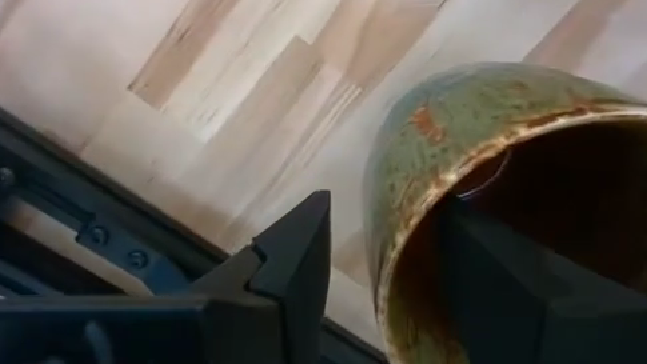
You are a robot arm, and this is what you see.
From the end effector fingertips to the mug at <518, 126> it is 40 mm.
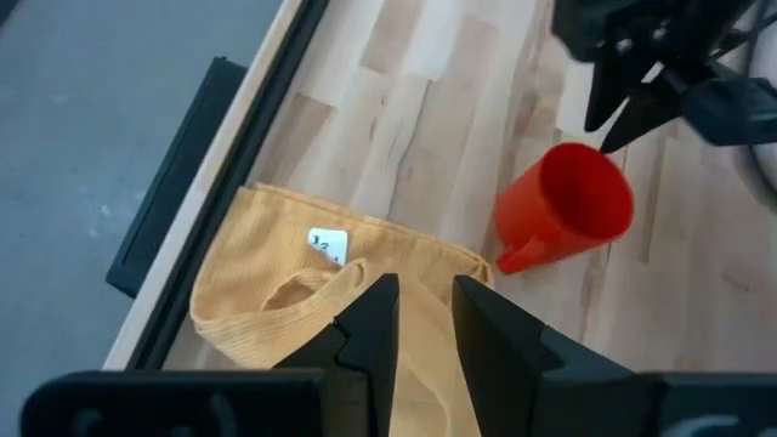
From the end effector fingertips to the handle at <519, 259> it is 263 mm.
